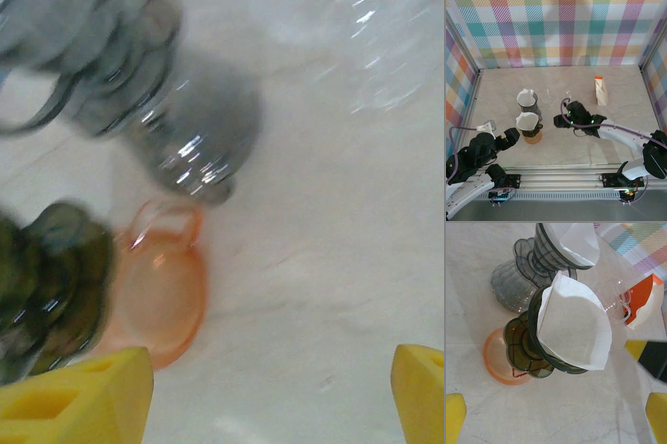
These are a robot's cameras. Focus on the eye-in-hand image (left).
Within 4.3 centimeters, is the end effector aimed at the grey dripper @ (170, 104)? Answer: No
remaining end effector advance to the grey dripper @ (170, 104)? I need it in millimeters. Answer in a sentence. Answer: To be level with the grey dripper @ (170, 104), the gripper must still advance 150 millimeters.
